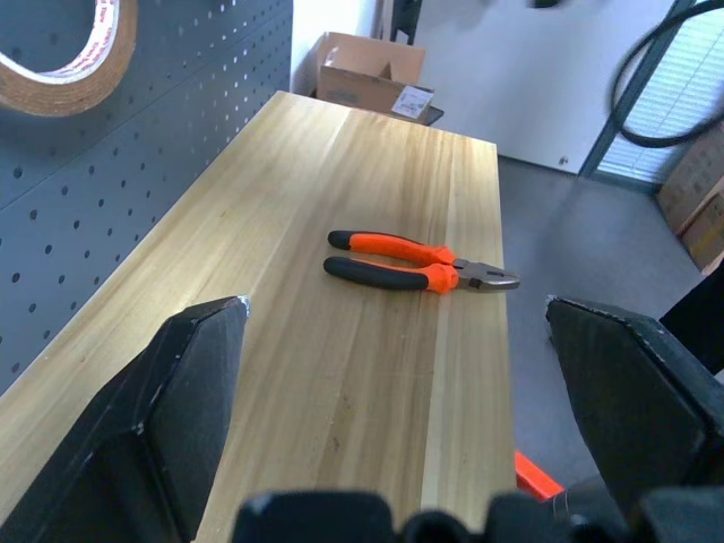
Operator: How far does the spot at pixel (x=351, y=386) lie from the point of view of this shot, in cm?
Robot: 28.2cm
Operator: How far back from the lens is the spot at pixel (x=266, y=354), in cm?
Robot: 28.8cm
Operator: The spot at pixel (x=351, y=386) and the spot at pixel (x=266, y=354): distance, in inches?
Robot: 2.3in
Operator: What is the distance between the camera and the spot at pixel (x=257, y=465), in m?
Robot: 0.238m
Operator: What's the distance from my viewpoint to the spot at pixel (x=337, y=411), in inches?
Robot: 10.6in
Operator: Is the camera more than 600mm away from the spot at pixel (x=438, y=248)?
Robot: no
